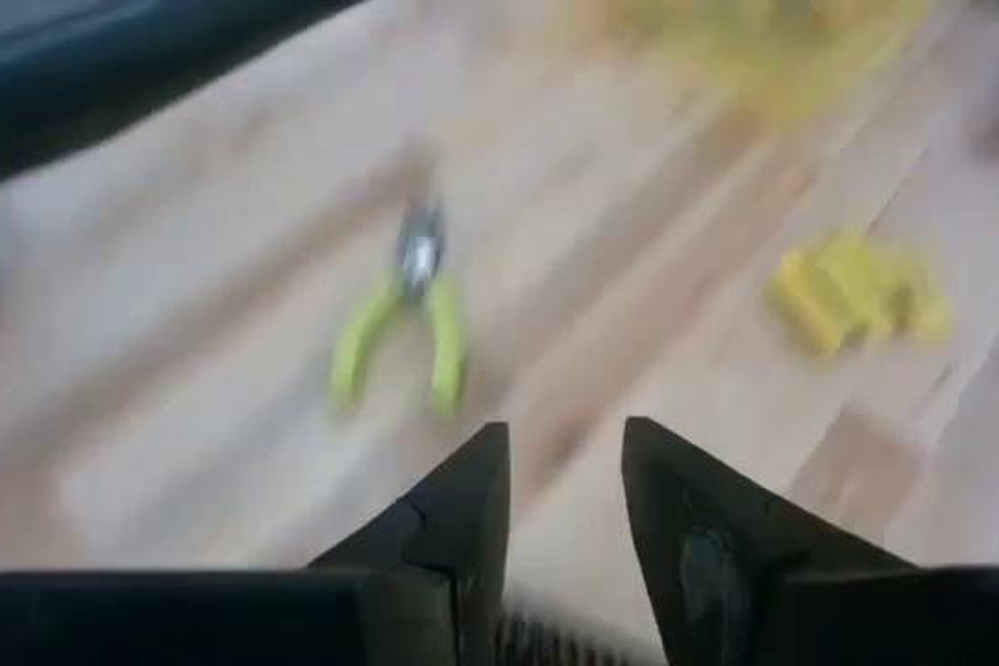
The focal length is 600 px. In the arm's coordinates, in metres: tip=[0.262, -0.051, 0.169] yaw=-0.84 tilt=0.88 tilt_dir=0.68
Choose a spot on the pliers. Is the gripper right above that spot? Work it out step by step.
Pliers: at (413, 285)
Spot straight below the gripper: (513, 590)
Gap right in the picture ≈ -0.057 m
Gap up in the picture ≈ 0.153 m
Picture right, in the arm's axes = (cos(yaw), sin(yaw)) = (cos(-0.84), sin(-0.84)) = (0.667, -0.745)
Picture up, in the arm's axes = (-sin(yaw), cos(yaw)) = (0.745, 0.667)
Move = gap right * picture right + gap up * picture up = -0.057 * (0.667, -0.745) + 0.153 * (0.745, 0.667) = (0.076, 0.145) m
Target = tip + move = (0.262, -0.051) + (0.076, 0.145) = (0.338, 0.094) m
Length of the move = sqrt(0.076^2 + 0.145^2) = 0.164 m
Lined up (within 0.02 m)? 0.164 >= 0.02, so no
